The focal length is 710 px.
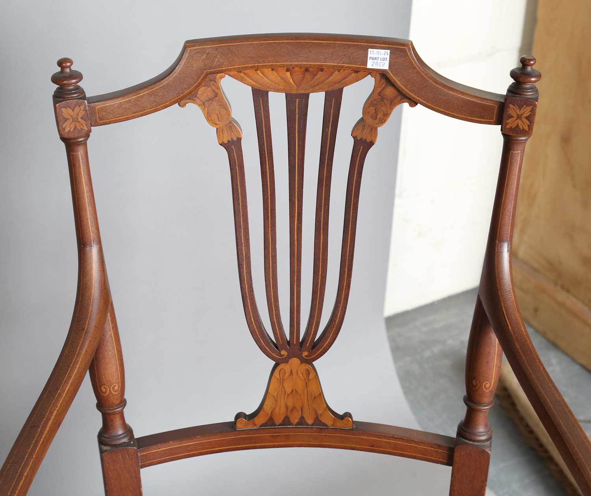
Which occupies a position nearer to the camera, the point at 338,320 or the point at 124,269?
the point at 338,320

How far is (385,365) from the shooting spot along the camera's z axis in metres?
1.52

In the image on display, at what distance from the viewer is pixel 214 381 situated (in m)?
1.46

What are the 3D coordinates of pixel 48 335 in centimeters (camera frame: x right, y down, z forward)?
(-45, 16, 128)

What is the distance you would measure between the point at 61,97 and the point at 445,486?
38.9 inches

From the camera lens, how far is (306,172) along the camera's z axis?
1.37m

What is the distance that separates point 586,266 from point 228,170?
40.0 inches

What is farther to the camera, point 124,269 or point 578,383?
point 578,383

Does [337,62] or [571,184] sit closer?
[337,62]

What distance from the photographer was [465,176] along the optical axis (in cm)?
191

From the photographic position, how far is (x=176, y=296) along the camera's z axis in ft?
4.50

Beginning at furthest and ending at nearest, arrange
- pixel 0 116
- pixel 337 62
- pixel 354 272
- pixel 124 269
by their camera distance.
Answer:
pixel 354 272 → pixel 124 269 → pixel 0 116 → pixel 337 62

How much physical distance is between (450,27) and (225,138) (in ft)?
3.52

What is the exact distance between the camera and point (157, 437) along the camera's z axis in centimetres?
85

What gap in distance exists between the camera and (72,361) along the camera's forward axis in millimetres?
763

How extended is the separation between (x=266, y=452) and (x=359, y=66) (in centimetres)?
85

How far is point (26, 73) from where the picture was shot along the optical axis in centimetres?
109

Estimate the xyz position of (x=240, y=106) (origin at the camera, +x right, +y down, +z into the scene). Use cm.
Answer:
(-10, -25, 127)

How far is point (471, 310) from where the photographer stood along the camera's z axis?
2.06 m

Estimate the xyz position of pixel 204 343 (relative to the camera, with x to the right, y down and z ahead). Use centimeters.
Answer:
(-18, 19, 144)

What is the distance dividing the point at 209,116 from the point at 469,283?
5.02 feet

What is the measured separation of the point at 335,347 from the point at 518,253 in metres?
0.80

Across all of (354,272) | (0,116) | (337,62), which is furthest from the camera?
(354,272)
